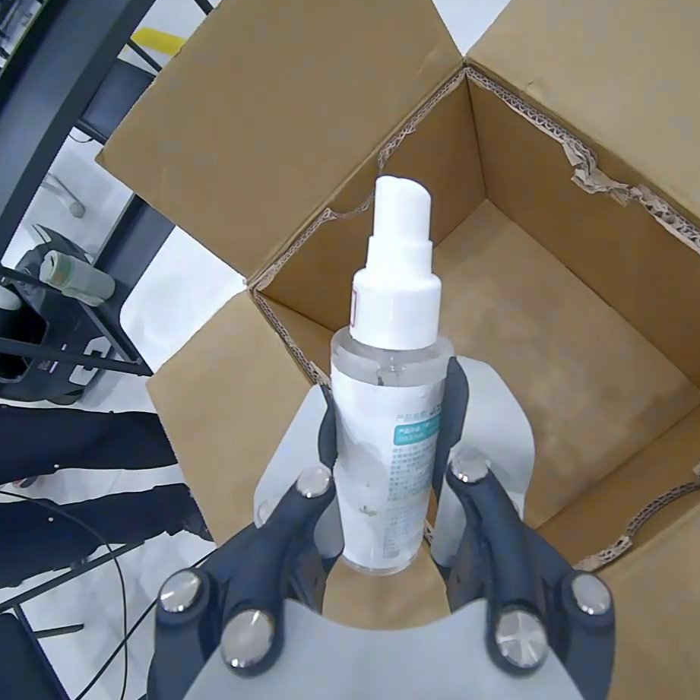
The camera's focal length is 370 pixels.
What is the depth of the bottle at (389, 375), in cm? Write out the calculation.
Real size ~ 3.2 cm
Edges: (331, 375), (445, 375)
Apparent size = 445 - 331 = 114 px
Distance = focal length * real size / apparent size = 370 * 3.2 / 114 = 10.4 cm
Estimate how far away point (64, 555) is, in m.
0.714
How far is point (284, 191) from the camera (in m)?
0.267
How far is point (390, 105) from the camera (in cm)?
25.9
